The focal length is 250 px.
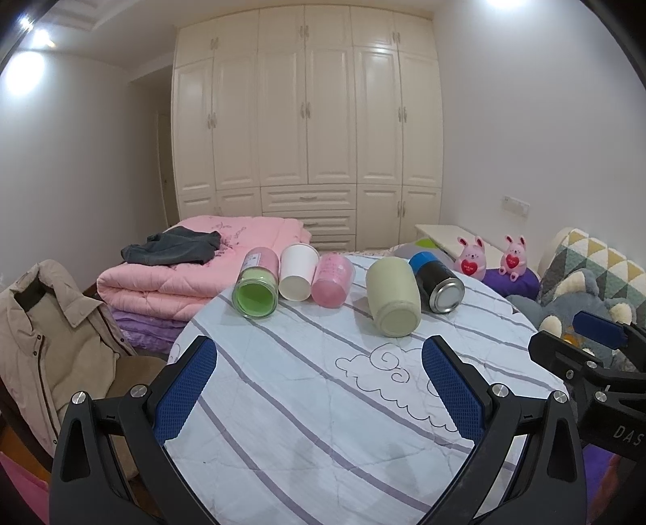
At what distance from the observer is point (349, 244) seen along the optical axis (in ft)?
7.285

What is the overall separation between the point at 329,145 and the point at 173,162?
1416 mm

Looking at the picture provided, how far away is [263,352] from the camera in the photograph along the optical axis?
0.977ft

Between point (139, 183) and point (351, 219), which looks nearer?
point (351, 219)

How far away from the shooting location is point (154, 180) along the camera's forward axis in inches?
114.43

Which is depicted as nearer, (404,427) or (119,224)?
(404,427)

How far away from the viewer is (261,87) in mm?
1652

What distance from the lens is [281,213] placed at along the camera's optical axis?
2.103 meters

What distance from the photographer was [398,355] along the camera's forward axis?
0.285 meters

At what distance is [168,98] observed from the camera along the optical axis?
2670 mm

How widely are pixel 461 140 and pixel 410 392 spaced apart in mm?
2034

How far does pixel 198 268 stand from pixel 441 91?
238.2 cm

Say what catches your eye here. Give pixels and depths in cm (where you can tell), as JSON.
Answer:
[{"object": "pink cup", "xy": [332, 280], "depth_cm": 37.2}, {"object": "round table", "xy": [307, 388], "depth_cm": 24.5}, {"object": "beige jacket", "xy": [45, 347]}, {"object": "pale green cup", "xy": [393, 301], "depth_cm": 30.3}, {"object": "white paper cup", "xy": [298, 271], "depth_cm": 39.3}, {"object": "dark blue-topped can", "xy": [437, 282], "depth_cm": 34.7}]

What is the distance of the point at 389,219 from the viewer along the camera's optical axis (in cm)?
213.1

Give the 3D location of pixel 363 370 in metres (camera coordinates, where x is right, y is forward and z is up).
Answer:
(0.052, 0.266, -0.122)

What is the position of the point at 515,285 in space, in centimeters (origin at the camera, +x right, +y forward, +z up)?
(73.1, 70.3, -7.3)

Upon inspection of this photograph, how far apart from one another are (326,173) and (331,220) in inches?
16.25

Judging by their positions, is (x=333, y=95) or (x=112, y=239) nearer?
(x=333, y=95)
